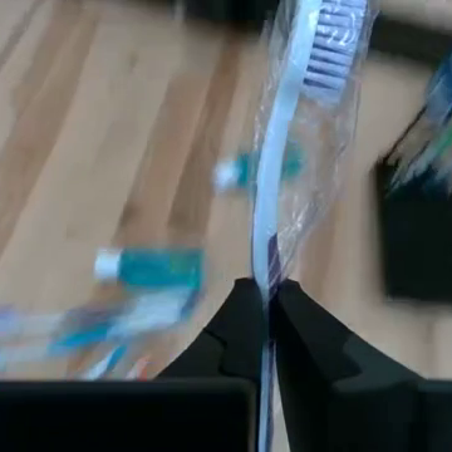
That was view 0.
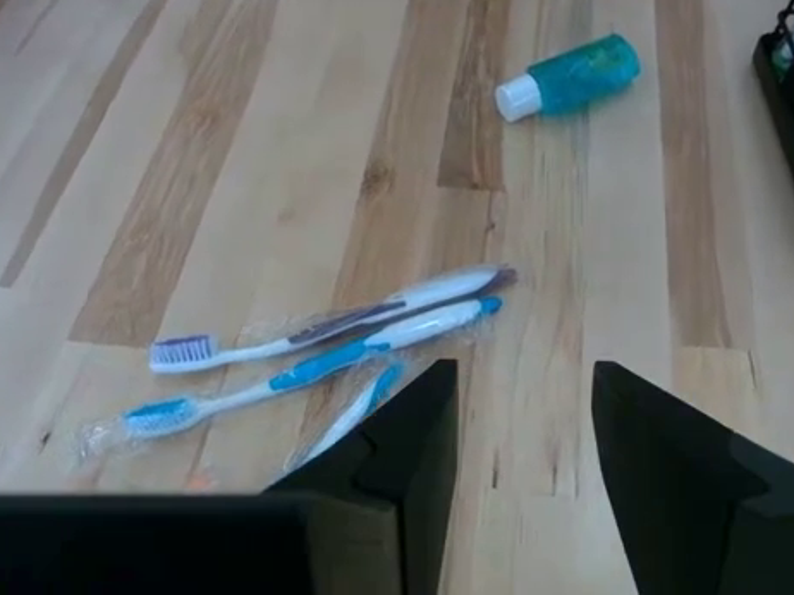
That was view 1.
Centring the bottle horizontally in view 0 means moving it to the right.
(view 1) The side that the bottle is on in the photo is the right.
